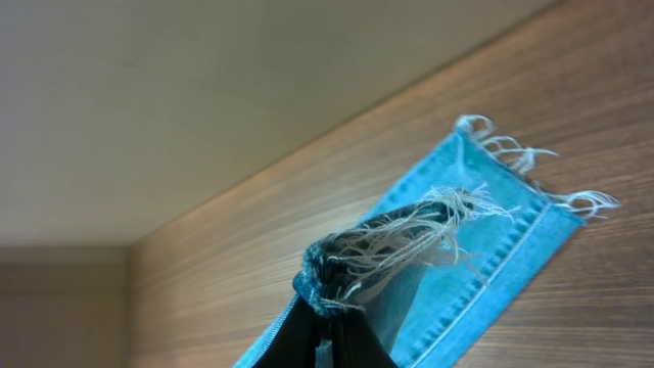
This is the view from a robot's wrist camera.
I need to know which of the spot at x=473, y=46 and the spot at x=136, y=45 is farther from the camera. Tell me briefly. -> It would be the spot at x=473, y=46.
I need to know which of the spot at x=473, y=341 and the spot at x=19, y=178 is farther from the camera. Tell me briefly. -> It would be the spot at x=19, y=178.
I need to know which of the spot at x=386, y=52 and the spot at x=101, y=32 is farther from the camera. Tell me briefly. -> It would be the spot at x=386, y=52.
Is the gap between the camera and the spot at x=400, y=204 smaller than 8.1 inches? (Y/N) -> N
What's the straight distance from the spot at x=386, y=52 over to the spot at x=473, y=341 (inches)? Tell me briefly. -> About 10.1 inches, straight-line.
